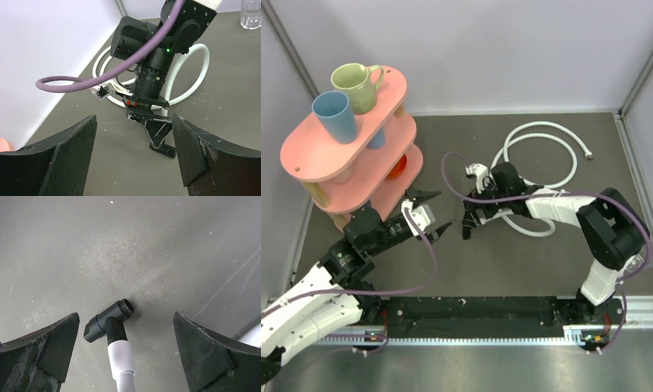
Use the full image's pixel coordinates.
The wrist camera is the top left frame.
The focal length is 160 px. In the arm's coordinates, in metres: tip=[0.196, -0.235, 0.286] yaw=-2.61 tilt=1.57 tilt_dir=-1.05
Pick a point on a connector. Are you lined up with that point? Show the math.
Connector: pixel (167, 151)
Spot straight below the gripper: (183, 182)
Error right in the image ≈ -0.021 m
Error up in the image ≈ 0.066 m
Image right, in the arm's axes = (cos(yaw), sin(yaw)) = (cos(-2.61), sin(-2.61)) = (-0.862, -0.507)
Image up, in the arm's axes = (-sin(yaw), cos(yaw)) = (0.507, -0.862)
Move = error right · image right + error up · image up = -0.021 · (-0.862, -0.507) + 0.066 · (0.507, -0.862) = (0.052, -0.046) m
Target = tip + move = (0.196, -0.235) + (0.052, -0.046) = (0.248, -0.281) m
Length of the move = √(0.052² + (-0.046)²) = 0.069 m
Lined up (within 0.02 m)? 0.069 ≥ 0.02, so no
